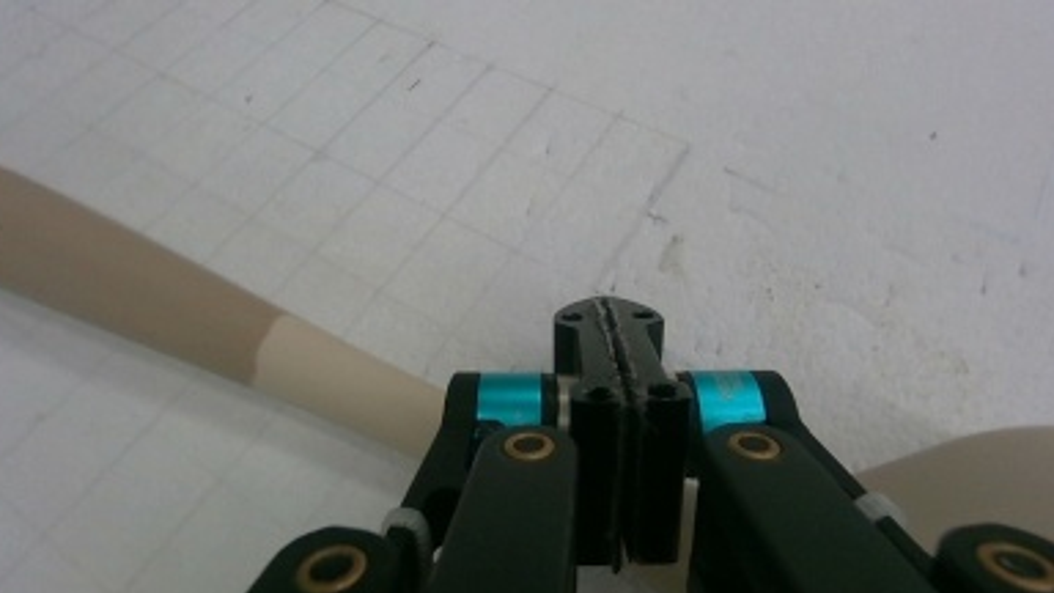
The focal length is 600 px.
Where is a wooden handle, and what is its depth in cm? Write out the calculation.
Pixel: (45, 248)
Opposite edges: (171, 354), (207, 271)
Size in pixels = √((207 - 171)² + (354 - 271)²) = 90 px
Actual size ≈ 1.9 cm
Depth = focal length × actual size / size in pixels = 600 × 1.9 / 90 = 12.7 cm
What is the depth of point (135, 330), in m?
0.123
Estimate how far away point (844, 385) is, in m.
0.115
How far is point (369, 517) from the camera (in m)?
0.106
